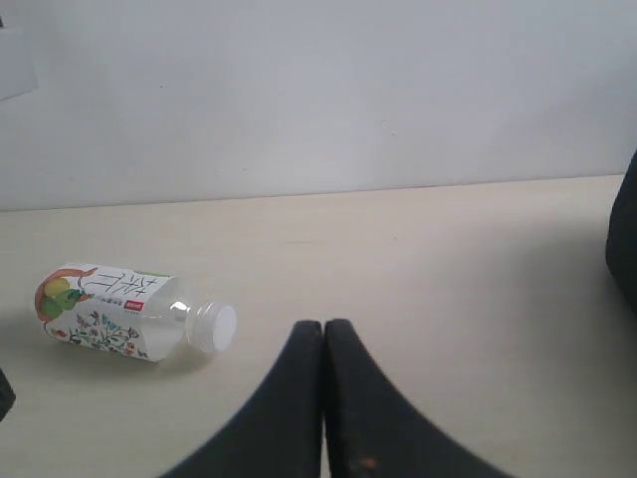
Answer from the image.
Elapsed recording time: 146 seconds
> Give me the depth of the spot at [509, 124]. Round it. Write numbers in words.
Fifty-two centimetres
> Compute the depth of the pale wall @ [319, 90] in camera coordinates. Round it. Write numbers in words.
Forty-nine centimetres
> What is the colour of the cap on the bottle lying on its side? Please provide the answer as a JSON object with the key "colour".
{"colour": "white"}
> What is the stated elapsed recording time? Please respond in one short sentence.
The elapsed recording time is 146 seconds.
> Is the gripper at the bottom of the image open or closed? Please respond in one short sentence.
The gripper is closed.
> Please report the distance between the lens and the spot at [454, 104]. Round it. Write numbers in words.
Fifty-one centimetres
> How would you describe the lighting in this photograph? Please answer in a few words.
Soft, fairly even lighting
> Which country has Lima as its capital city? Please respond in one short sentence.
Lima is the capital city of Peru.
